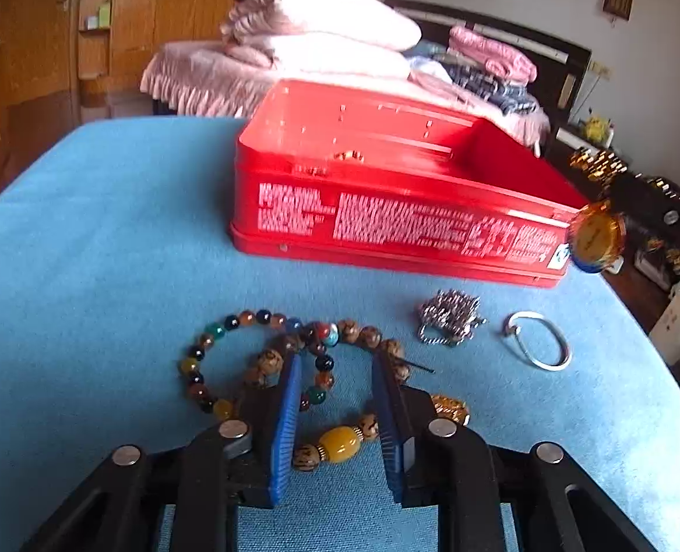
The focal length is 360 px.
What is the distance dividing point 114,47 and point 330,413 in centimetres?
344.8

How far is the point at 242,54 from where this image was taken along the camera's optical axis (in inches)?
41.57

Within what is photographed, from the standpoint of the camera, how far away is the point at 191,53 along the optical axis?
4.331 feet

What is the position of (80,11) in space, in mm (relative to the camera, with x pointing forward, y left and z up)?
(1847, 2295, 2322)

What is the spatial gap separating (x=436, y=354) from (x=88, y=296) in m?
0.19

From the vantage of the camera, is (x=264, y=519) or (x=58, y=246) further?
(x=58, y=246)

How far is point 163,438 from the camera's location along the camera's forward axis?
117mm

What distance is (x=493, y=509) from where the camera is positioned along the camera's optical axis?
5.0cm

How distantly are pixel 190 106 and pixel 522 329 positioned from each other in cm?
150.4

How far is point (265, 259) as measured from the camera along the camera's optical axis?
0.690ft

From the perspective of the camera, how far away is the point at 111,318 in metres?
0.15

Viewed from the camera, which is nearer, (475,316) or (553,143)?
(475,316)

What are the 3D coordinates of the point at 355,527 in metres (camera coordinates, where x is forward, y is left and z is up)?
(0.105, -0.006, -0.091)

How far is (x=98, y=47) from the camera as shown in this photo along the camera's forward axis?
2.17m

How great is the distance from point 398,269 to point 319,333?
0.264 ft

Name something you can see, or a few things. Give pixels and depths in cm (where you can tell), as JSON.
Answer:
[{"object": "silver bangle", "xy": [539, 340]}, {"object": "blue cloth", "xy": [62, 267], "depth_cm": 17.0}, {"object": "wooden bracelet", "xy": [365, 338]}, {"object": "coloured bracelet", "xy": [205, 338]}, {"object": "open red tin", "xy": [394, 198], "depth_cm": 19.1}]

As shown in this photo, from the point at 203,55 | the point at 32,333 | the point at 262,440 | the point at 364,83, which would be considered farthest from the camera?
the point at 203,55

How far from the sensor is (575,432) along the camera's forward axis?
14.6cm
